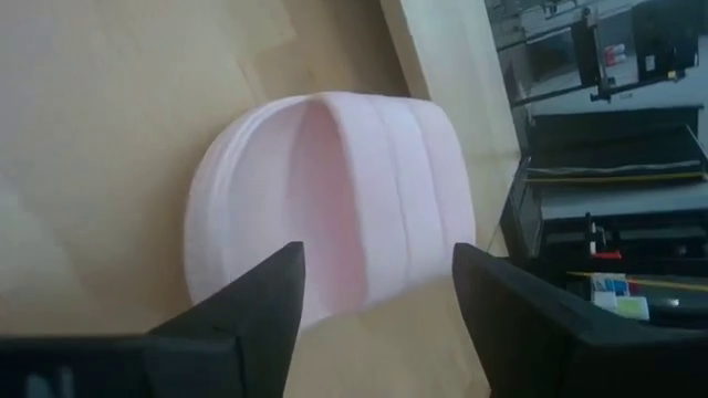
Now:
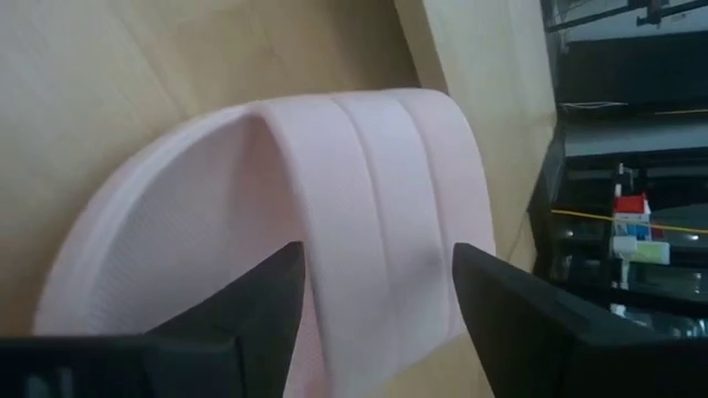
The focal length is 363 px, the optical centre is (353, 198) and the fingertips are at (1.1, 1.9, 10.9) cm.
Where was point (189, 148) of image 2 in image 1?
[270, 117]
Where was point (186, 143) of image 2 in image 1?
[268, 113]
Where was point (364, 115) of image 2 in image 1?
[387, 112]
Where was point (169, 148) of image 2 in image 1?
[258, 115]
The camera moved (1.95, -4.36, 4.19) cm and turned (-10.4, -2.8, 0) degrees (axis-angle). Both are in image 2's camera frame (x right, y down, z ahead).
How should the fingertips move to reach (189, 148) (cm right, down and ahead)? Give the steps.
Same point in image 1: (270, 117)
Lens distortion: small
Corrected for the turn = (270, 117) rotated by (10.4, 2.8, 0) degrees = (284, 45)
Disparity in y = 45 − 148 = -103 px
Pixels from centre = 45 − 198 = -153 px
Depth = (focal length × move down − pixels from centre × move ahead) ÷ disparity = (363 × (-4.36) − (-153) × 4.19) ÷ (-103) = (-1582.68 − (-641.07)) ÷ (-103) = -941.61 ÷ (-103) = 9.1 cm
Right of the camera = (x − centre x) × depth ÷ focal length = (189 − 353) × 9.1 ÷ 363 = -4.1 cm
Down from the camera = (y − centre y) × depth ÷ focal length = (148 − 198) × 9.1 ÷ 363 = -1.3 cm
From the fingertips = (right, down, depth) − fingertips = (-4.1, -1.3, 9.1) − (1.1, 1.9, 10.9) = (-5.2, -3.2, -1.8) cm
Between the fingers? no
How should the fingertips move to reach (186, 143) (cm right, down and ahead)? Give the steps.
Same point in image 1: (268, 113)
Lens distortion: small
Corrected for the turn = (268, 113) rotated by (10.4, 2.8, 0) degrees = (282, 41)
Disparity in y = 41 − 143 = -102 px
Pixels from centre = 41 − 198 = -157 px
Depth = (focal length × move down − pixels from centre × move ahead) ÷ disparity = (363 × (-4.36) − (-157) × 4.19) ÷ (-102) = (-1582.68 − (-657.83)) ÷ (-102) = -924.85 ÷ (-102) = 9.1 cm
Right of the camera = (x − centre x) × depth ÷ focal length = (186 − 353) × 9.1 ÷ 363 = -4.2 cm
Down from the camera = (y − centre y) × depth ÷ focal length = (143 − 198) × 9.1 ÷ 363 = -1.4 cm
From the fingertips = (right, down, depth) − fingertips = (-4.2, -1.4, 9.1) − (1.1, 1.9, 10.9) = (-5.3, -3.3, -1.8) cm
Between the fingers? no
